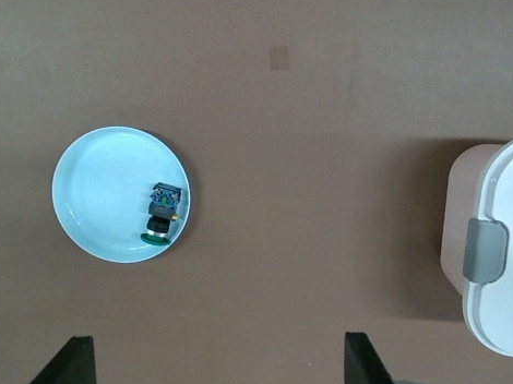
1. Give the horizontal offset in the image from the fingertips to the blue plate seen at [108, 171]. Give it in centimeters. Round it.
18 cm left
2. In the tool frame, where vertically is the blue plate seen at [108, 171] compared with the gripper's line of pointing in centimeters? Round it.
4 cm up
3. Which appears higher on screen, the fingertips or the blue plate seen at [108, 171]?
the blue plate seen at [108, 171]
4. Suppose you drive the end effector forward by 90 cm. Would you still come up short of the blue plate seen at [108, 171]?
no
